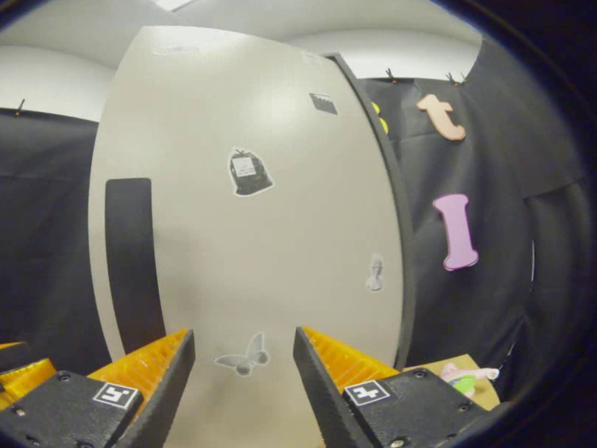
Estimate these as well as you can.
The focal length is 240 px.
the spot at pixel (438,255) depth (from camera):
31.5 inches
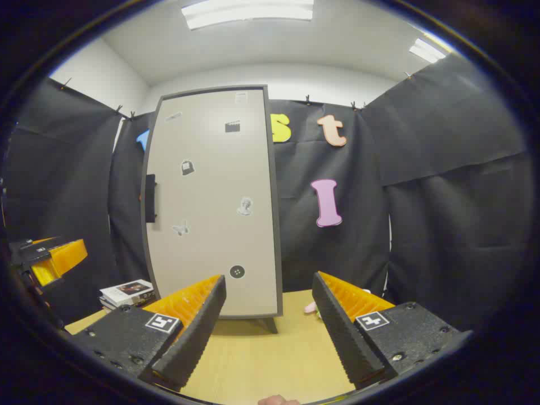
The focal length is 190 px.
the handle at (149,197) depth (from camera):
16.9 inches
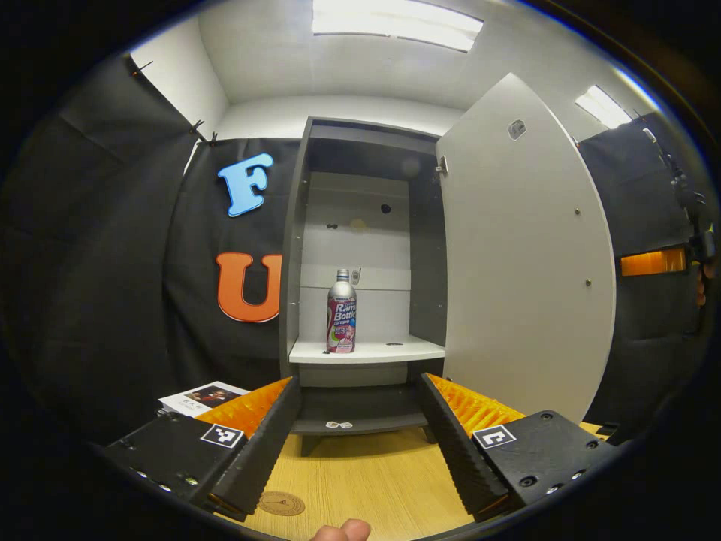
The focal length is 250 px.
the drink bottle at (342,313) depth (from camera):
18.9 inches
